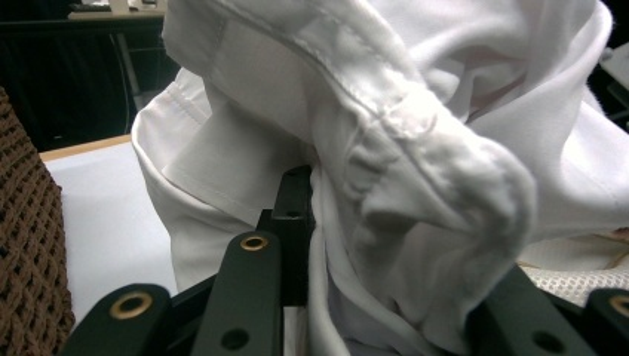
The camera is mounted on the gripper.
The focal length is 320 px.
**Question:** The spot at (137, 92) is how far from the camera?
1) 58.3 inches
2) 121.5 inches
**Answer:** 1

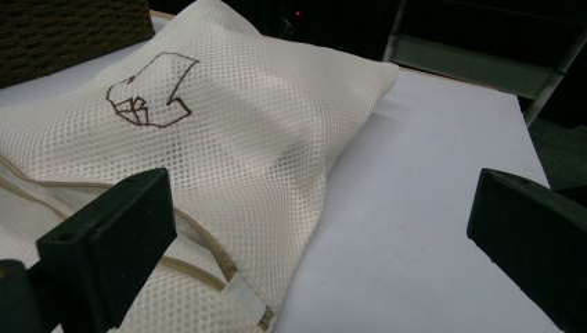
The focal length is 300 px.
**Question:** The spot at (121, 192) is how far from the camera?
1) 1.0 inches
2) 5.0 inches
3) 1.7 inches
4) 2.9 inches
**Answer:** 4

